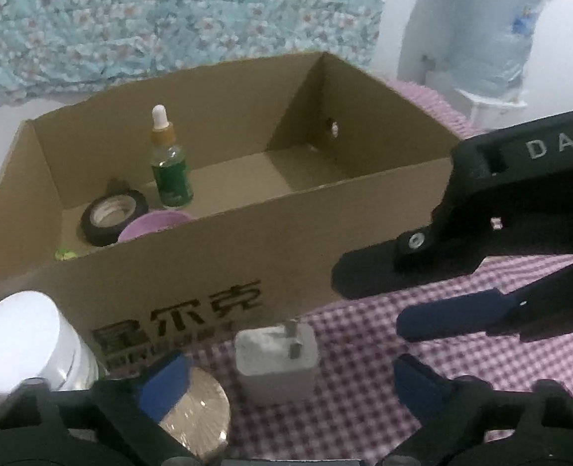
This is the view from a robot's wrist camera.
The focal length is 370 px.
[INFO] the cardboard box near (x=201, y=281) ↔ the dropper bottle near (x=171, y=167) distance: 5.8 inches
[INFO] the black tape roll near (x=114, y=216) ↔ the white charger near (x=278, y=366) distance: 8.5 inches
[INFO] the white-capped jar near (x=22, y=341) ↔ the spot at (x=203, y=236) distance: 3.6 inches
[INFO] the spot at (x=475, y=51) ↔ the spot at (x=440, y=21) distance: 6.4 inches
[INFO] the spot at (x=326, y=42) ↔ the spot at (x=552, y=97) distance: 40.7 inches
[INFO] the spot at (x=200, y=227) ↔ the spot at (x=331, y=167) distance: 9.5 inches
